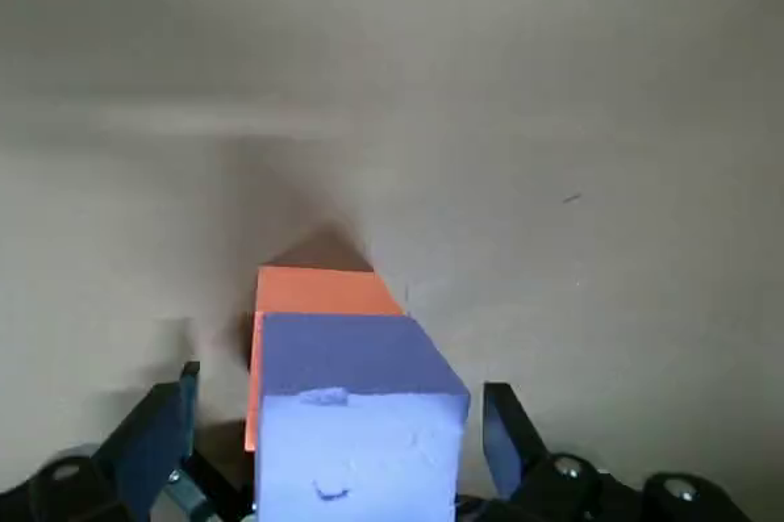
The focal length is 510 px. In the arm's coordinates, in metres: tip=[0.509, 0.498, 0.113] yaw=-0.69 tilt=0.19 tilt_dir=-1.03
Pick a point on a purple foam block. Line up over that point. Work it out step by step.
Purple foam block: at (365, 406)
Where the gripper would land: (336, 386)
Offset right in the picture ≈ 0.005 m
Offset up in the picture ≈ 0.007 m (as if seen from straight overhead; perspective puts the point's pixel below the landing spot)
Picture right, in the arm's axes = (cos(yaw), sin(yaw)) = (cos(-0.69), sin(-0.69)) = (0.771, -0.637)
Picture up, in the arm's axes = (-sin(yaw), cos(yaw)) = (0.637, 0.771)
Move = offset right * picture right + offset up * picture up = 0.005 * (0.771, -0.637) + 0.007 * (0.637, 0.771) = (0.008, 0.002) m
New position = tip + move = (0.509, 0.498) + (0.008, 0.002) = (0.517, 0.500) m
Distance to move = sqrt(0.008^2 + 0.002^2) = 0.008 m
Lined up already (within 0.02 m)? 0.008 < 0.02, so yes
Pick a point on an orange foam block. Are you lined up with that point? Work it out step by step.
Orange foam block: at (291, 291)
Where the gripper would land: (336, 386)
Offset right in the picture ≈ -0.011 m
Offset up in the picture ≈ 0.007 m
Picture right, in the arm's axes = (cos(yaw), sin(yaw)) = (cos(-0.69), sin(-0.69)) = (0.771, -0.637)
Picture up, in the arm's axes = (-sin(yaw), cos(yaw)) = (0.637, 0.771)
Move = offset right * picture right + offset up * picture up = -0.011 * (0.771, -0.637) + 0.007 * (0.637, 0.771) = (-0.004, 0.012) m
New position = tip + move = (0.509, 0.498) + (-0.004, 0.012) = (0.505, 0.510) m
Distance to move = sqrt((-0.004)^2 + 0.012^2) = 0.013 m
Lined up (within 0.02 m)? 0.013 < 0.02, so yes
